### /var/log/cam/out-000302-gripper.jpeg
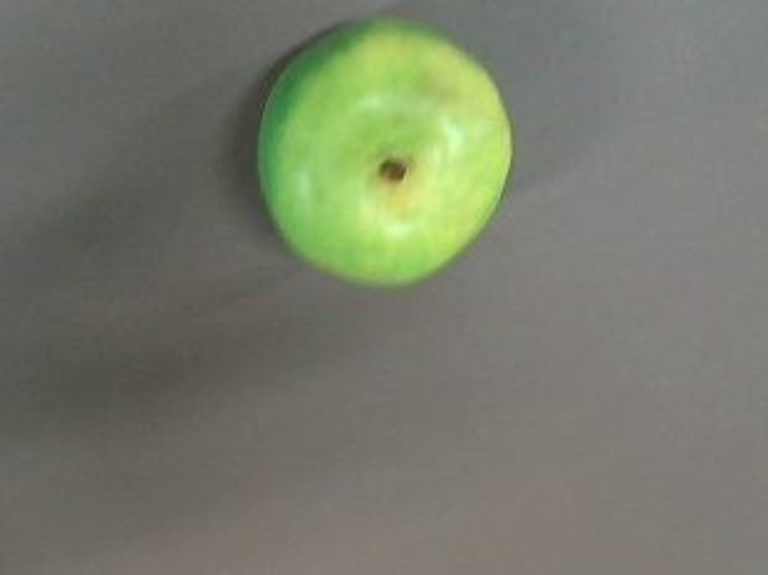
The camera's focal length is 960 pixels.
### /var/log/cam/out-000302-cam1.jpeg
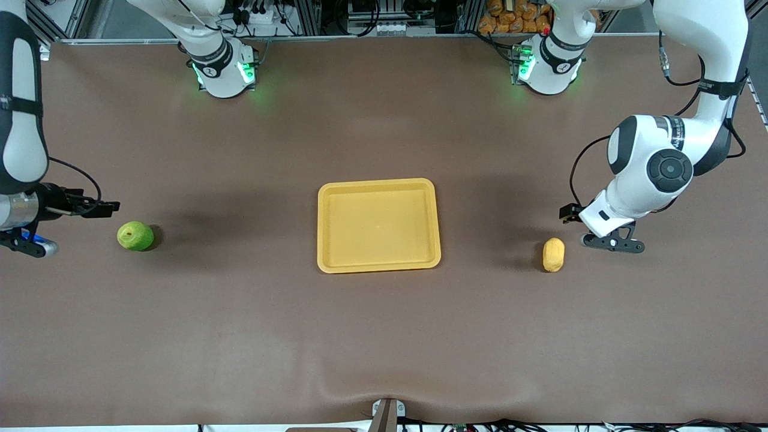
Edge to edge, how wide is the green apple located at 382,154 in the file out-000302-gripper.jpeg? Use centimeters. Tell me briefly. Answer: 7.8cm, roughly.
